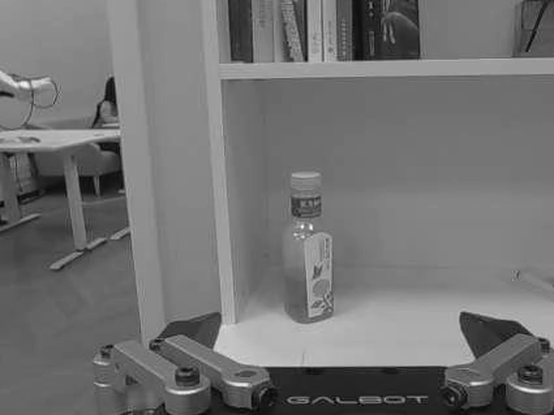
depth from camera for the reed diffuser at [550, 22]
About 72.2 cm.

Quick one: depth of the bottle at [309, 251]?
About 67.5 cm.

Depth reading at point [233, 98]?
About 68.9 cm.

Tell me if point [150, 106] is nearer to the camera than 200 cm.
Yes.

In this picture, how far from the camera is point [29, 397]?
About 190.1 cm.

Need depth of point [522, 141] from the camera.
About 80.5 cm.

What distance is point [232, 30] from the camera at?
About 67.1 cm.

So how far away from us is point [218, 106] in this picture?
About 63.8 cm.

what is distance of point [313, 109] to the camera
About 85.7 cm.

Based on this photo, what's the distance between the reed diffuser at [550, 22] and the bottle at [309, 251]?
About 49.0 cm.

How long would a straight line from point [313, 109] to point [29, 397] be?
About 164.3 cm.

